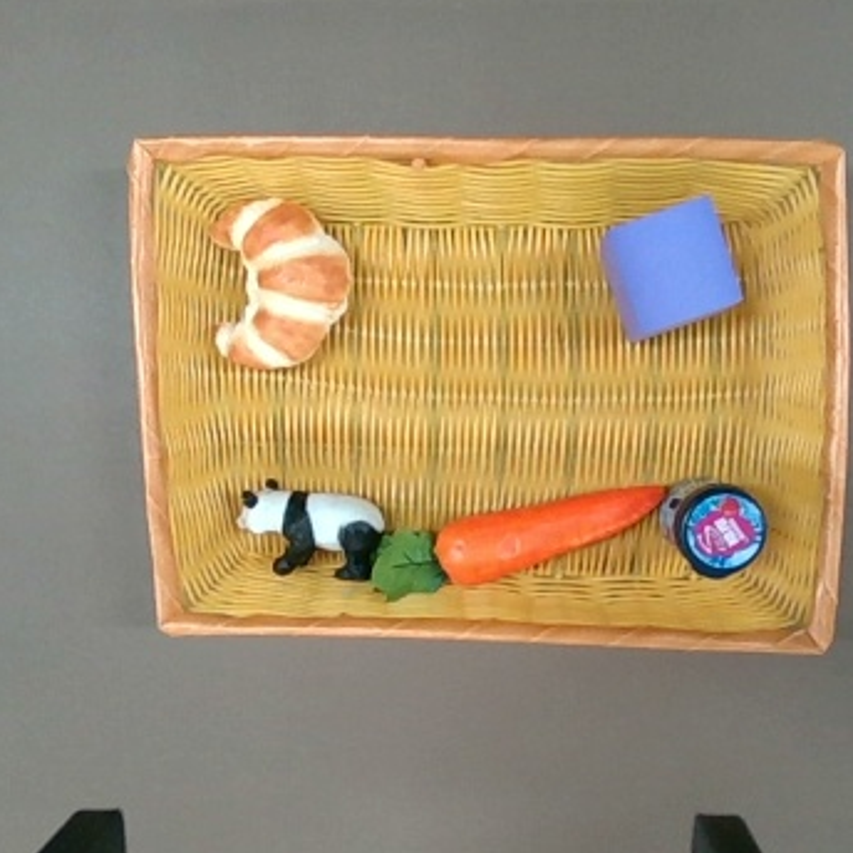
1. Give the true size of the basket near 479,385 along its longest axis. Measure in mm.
395 millimeters
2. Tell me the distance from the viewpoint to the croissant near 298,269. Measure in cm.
53.8 centimeters
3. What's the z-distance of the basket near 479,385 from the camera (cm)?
59.1 centimeters
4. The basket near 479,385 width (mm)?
275 millimeters
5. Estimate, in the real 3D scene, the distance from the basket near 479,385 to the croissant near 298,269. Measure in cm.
12.9 centimeters
